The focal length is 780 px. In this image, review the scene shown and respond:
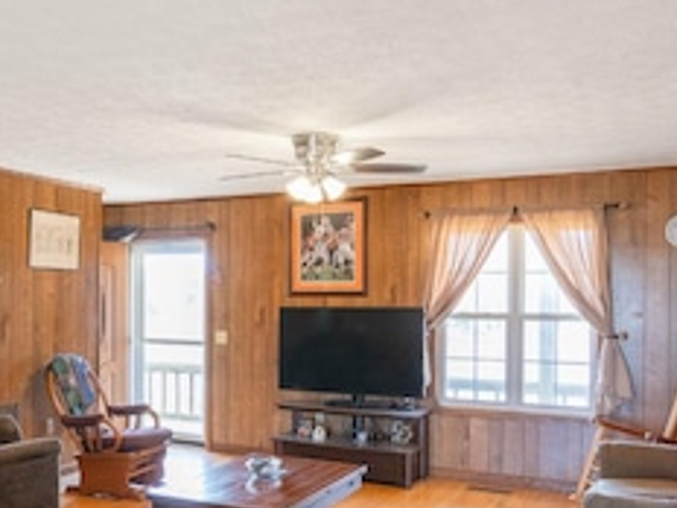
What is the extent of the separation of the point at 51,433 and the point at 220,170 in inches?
92.8

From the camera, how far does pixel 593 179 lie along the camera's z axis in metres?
6.03

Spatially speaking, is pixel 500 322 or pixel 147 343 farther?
pixel 147 343

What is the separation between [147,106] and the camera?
12.0ft

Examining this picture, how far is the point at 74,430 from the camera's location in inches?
209

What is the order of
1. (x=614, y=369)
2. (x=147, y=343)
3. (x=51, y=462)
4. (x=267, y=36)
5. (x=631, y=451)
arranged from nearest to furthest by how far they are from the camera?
(x=267, y=36) → (x=51, y=462) → (x=631, y=451) → (x=614, y=369) → (x=147, y=343)

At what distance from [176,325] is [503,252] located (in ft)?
10.3

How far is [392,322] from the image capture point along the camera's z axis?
620 centimetres

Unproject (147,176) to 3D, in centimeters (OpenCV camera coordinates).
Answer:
(-145, -57, 569)

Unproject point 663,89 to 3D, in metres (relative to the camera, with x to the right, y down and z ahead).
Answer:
(1.32, -0.69, 3.79)

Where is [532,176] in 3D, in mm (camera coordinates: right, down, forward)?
(1306, -531, 6129)

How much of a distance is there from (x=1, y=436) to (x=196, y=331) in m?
3.09

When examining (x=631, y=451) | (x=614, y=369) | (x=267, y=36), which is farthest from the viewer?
(x=614, y=369)

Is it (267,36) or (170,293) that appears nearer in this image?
(267,36)

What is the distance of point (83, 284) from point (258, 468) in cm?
268

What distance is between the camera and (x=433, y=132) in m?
4.51

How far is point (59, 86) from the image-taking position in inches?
129

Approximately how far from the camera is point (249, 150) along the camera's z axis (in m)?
4.80

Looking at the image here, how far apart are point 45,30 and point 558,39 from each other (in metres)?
1.79

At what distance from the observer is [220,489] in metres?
3.80

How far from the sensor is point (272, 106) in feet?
12.3

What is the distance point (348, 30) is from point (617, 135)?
2448 millimetres
